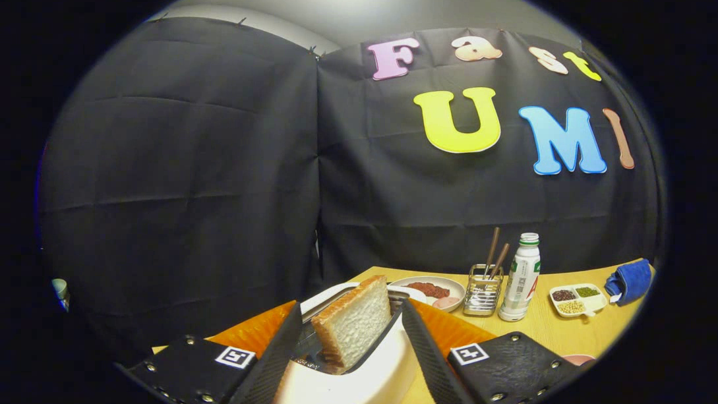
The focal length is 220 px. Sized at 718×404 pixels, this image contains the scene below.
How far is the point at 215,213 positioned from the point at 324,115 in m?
0.659

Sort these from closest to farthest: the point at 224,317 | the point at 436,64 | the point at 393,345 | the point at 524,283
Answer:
the point at 393,345, the point at 524,283, the point at 224,317, the point at 436,64

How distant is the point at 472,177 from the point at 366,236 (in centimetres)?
44.2

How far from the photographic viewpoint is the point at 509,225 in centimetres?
55.5

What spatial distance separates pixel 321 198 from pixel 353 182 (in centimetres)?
16.7

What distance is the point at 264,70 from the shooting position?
2.167ft

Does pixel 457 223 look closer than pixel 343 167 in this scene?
Yes

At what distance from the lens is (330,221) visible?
34.03 inches

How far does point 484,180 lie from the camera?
599 mm

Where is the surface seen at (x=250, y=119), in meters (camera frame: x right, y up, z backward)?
(-0.372, 0.335, -0.631)

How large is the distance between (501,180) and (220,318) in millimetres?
1019

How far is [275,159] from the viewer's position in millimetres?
714

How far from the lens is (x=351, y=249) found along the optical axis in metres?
0.817

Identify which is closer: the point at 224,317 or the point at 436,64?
the point at 224,317

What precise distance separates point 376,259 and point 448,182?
15.91 inches

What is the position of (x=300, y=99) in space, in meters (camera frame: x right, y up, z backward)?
(-0.246, 0.512, -0.816)

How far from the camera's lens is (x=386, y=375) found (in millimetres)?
84

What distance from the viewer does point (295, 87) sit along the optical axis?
79.0 centimetres

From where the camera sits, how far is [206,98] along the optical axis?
488 mm

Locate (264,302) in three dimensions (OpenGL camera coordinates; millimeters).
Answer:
(-327, -389, -613)

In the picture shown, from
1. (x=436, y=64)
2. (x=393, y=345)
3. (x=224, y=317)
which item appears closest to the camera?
(x=393, y=345)

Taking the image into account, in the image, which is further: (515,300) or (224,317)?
(224,317)

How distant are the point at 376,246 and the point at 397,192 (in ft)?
0.770
